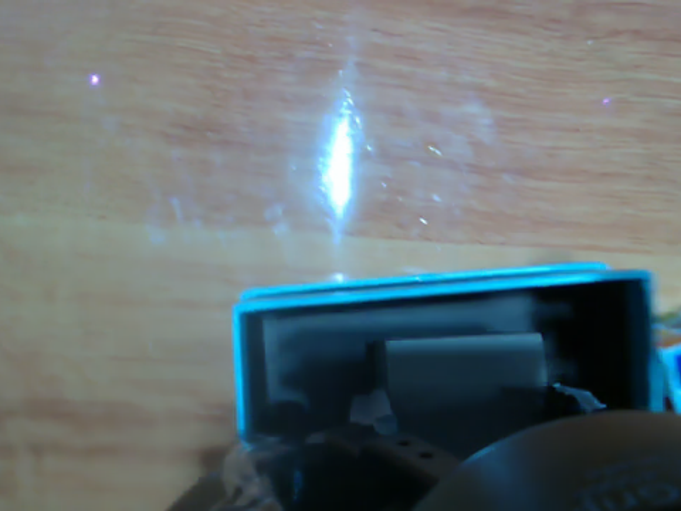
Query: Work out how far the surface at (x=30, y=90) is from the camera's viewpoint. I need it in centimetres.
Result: 28.7 centimeters.
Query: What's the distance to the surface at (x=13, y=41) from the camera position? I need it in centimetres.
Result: 28.6 centimeters.
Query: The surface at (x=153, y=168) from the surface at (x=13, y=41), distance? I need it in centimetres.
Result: 8.1 centimeters.
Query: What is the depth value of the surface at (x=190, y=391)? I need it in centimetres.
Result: 29.3 centimeters.
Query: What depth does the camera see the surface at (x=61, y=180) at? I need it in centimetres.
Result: 28.9 centimeters.
